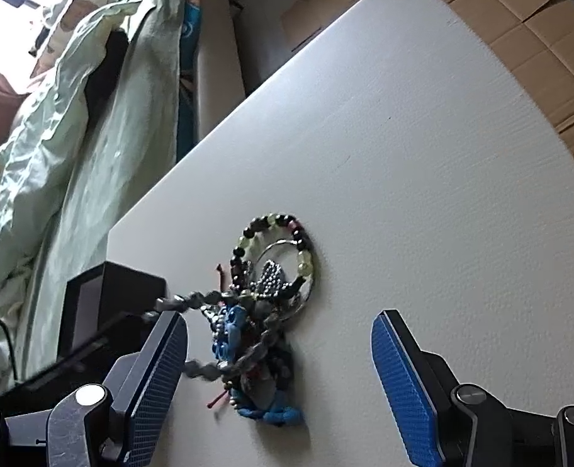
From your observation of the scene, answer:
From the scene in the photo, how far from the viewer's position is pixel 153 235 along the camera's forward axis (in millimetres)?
364

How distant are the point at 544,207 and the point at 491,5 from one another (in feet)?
2.527

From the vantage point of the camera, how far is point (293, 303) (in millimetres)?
216

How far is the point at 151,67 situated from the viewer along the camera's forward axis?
2.361 ft

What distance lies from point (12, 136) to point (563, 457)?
5.744 feet

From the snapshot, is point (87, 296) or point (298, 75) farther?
point (87, 296)

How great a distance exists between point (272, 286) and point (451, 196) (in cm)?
11.6

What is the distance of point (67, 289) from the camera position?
1.112 ft

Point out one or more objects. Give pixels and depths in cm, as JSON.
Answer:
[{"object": "black box", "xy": [111, 291], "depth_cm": 28.0}]

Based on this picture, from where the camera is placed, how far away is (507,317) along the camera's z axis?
0.133 meters

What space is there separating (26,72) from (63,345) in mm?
2046

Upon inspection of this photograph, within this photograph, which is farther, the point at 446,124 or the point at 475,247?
the point at 446,124

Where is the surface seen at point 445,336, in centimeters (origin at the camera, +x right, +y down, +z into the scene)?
(6.7, 4.4, 15.0)

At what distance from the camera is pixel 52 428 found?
6.2 centimetres

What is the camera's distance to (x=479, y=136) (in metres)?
0.162

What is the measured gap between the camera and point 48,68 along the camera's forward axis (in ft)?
5.188

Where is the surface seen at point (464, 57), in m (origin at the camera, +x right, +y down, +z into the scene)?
(0.096, -0.093, 0.177)
